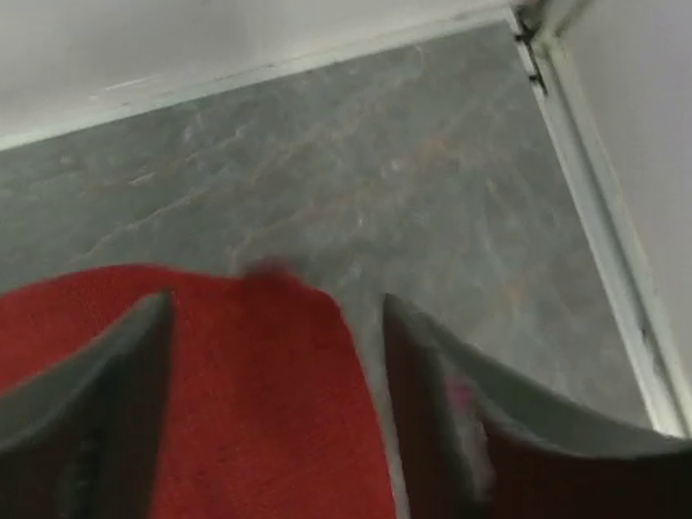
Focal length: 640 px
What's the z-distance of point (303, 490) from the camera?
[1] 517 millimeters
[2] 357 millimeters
2
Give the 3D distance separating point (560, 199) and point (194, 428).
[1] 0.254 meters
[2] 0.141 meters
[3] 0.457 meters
1
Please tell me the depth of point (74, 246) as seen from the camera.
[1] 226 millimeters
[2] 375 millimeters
2
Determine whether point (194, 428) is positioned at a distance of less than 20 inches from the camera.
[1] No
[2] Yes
2
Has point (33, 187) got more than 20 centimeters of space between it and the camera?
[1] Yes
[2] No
1
